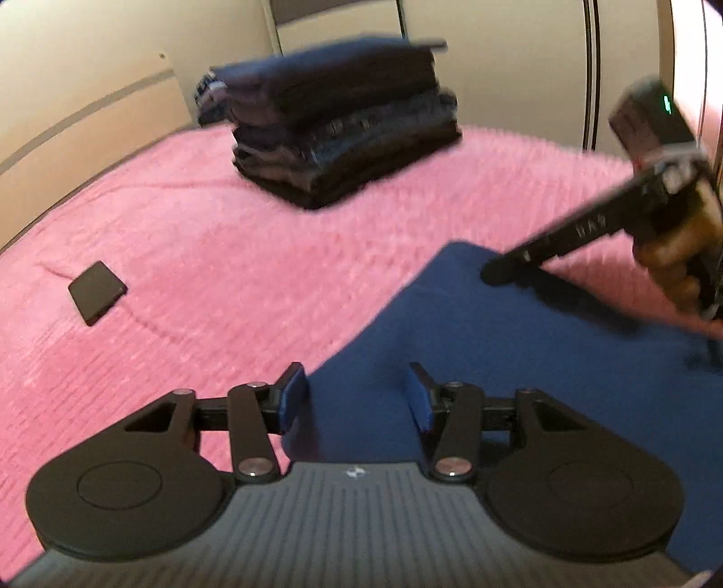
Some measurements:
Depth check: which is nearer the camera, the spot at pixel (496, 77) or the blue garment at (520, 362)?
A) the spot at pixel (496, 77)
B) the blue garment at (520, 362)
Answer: B) the blue garment at (520, 362)
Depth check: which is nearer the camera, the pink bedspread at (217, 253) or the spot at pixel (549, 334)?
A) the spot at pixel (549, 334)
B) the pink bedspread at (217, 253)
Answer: A) the spot at pixel (549, 334)
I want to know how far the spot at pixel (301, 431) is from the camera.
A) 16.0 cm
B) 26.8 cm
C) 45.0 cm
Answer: A) 16.0 cm
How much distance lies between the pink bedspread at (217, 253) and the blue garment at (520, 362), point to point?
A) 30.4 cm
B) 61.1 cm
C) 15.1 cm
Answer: A) 30.4 cm
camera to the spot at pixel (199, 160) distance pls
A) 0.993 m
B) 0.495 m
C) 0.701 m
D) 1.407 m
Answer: C) 0.701 m
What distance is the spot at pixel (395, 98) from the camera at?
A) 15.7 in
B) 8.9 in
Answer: A) 15.7 in
